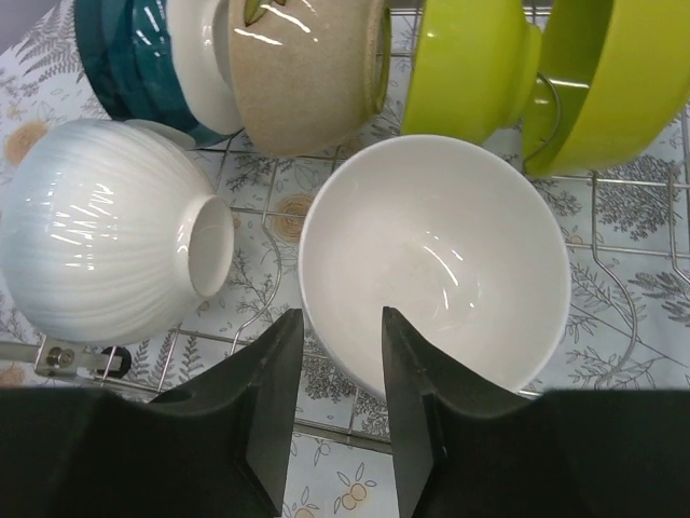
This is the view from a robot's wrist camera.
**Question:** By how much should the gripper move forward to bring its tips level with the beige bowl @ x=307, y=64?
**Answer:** Roughly 0.119 meters.

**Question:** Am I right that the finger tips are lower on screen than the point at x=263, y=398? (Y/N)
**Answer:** N.

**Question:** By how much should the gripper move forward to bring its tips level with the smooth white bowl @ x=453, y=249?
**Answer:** Roughly 0.060 meters.

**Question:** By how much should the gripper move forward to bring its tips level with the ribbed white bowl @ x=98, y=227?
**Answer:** Roughly 0.041 meters.

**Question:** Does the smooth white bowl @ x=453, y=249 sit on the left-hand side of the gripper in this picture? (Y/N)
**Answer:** N.

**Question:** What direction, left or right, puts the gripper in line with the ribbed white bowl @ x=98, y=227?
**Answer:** Left.

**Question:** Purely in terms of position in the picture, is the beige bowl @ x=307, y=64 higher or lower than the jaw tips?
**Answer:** Higher.

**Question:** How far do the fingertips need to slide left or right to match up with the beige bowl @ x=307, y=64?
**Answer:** Left by 0.017 meters.

